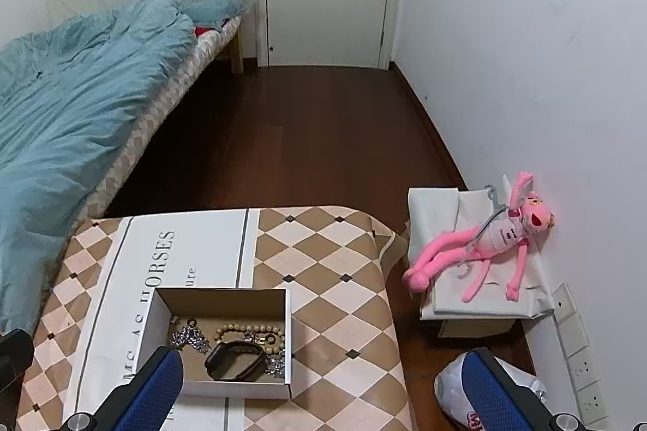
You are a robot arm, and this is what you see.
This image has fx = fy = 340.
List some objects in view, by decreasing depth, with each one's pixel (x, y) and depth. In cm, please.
pink panther plush toy: [480, 243]; 83.0 cm
white power strip: [579, 356]; 58.5 cm
white cardboard box: [211, 307]; 42.7 cm
silver jewelry: [190, 334]; 42.1 cm

